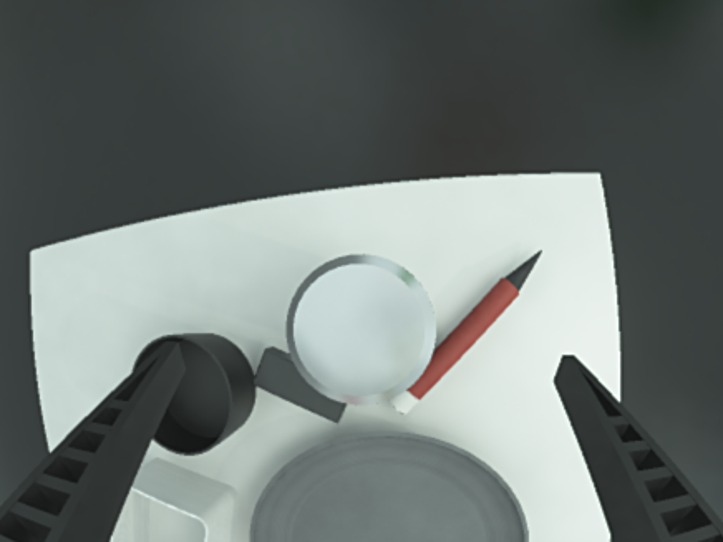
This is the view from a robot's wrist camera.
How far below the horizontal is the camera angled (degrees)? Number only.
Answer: 81
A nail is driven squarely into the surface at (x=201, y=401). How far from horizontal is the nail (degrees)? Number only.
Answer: 90
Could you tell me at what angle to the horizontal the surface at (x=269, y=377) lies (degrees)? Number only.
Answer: 0
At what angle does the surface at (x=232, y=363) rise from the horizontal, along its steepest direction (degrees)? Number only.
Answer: 89
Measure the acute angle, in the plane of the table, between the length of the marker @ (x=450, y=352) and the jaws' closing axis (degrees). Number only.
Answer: 48
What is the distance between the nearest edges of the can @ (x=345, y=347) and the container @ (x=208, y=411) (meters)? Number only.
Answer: 0.071
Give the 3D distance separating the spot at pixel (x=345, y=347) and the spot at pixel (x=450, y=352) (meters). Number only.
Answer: 0.128
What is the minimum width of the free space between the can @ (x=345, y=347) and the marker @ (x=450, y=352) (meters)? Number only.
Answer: 0.010
